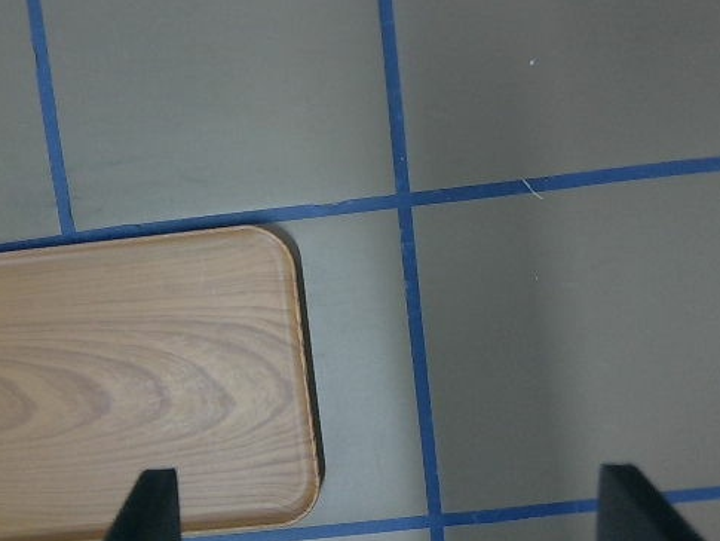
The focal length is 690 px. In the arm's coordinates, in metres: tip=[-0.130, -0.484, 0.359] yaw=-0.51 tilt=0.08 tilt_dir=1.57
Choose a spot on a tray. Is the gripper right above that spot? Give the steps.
Tray: pixel (54, 372)
Going straight down, the gripper lands at: (370, 293)
Offset right in the picture ≈ -0.248 m
Offset up in the picture ≈ -0.057 m
Picture right, in the arm's axes = (cos(yaw), sin(yaw)) = (cos(-0.51), sin(-0.51)) = (0.873, -0.488)
Picture up, in the arm's axes = (-sin(yaw), cos(yaw)) = (0.488, 0.873)
Move = offset right × picture right + offset up × picture up = -0.248 × (0.873, -0.488) + (-0.057) × (0.488, 0.873) = (-0.244, 0.071) m
New position = tip + move = (-0.130, -0.484) + (-0.244, 0.071) = (-0.374, -0.413) m
Distance to move = √((-0.244)² + 0.071²) = 0.254 m
Lined up (within 0.02 m)? 0.254 ≥ 0.02, so no
